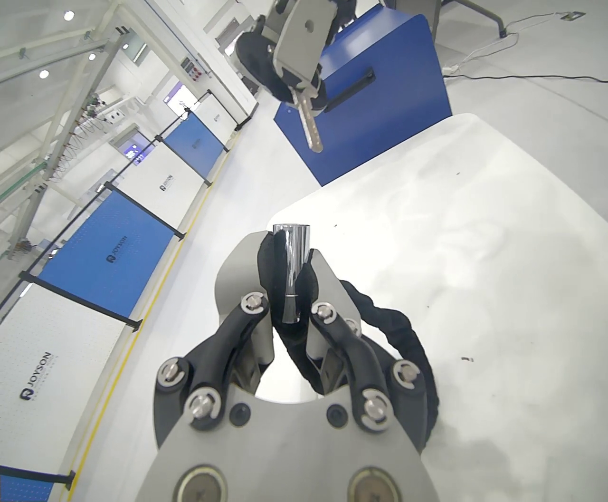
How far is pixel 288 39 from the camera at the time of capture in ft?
0.345

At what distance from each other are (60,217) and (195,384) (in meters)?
5.534

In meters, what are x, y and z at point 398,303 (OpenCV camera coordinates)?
(0.164, 0.072, 0.342)

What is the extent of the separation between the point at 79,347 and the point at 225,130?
199.24 inches

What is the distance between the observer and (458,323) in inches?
10.96

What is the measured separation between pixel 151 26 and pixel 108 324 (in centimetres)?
517.7

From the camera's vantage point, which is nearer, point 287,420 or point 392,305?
point 287,420

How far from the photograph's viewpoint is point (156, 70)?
14.972ft

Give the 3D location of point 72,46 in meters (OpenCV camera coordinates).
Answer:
(-3.810, -3.655, 3.417)

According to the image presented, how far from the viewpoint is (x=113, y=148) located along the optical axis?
4.418 m

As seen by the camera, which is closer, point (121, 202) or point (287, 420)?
point (287, 420)

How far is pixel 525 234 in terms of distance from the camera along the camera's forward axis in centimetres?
28.5

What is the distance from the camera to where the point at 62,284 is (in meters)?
2.149

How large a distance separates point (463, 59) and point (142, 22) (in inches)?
203.19

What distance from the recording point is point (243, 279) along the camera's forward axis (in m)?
0.092

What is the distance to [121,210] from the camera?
2849mm

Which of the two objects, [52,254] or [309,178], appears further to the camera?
[52,254]

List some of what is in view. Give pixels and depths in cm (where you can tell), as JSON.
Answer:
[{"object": "lock", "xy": [292, 267], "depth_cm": 10.7}, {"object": "key", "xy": [307, 129]}]
